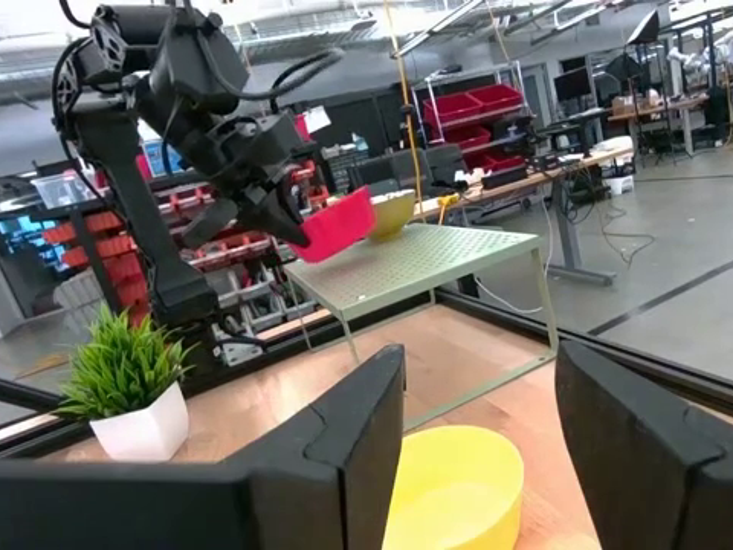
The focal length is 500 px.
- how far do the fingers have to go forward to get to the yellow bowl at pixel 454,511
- 0.173 meters
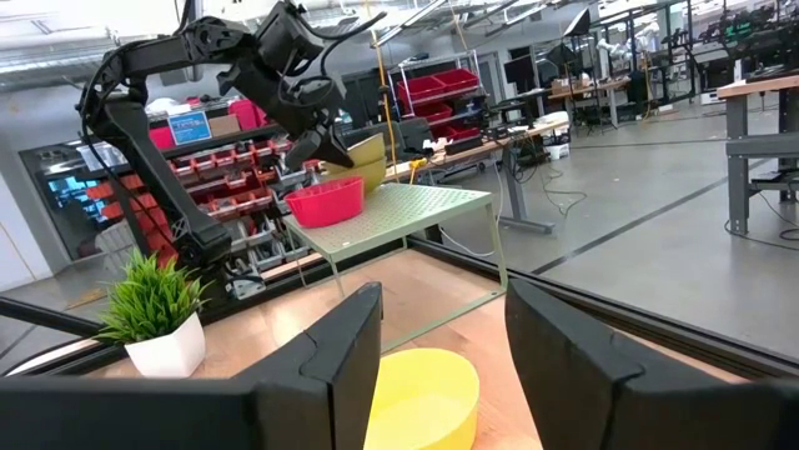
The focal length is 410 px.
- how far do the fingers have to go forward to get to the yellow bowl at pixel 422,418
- 0.173 meters
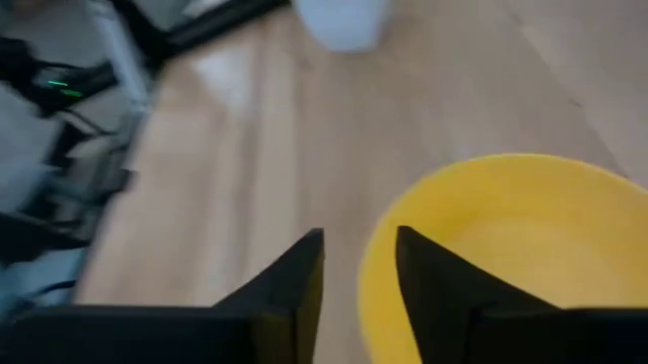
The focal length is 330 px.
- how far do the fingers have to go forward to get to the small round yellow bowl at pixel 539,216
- 0.062 meters
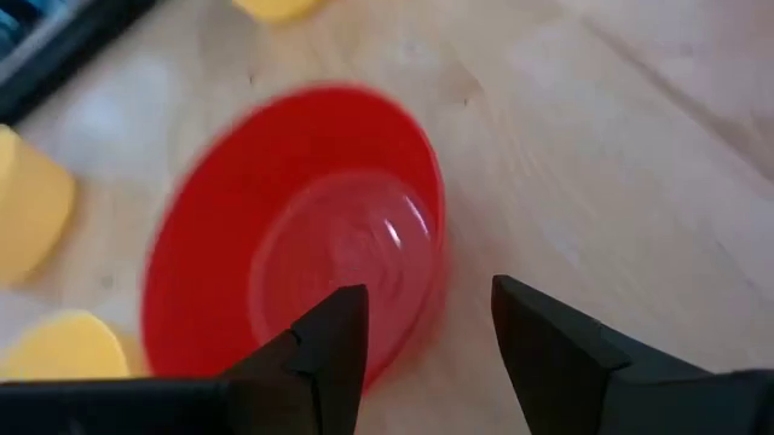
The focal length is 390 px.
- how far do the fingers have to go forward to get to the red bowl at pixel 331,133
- 0.068 meters
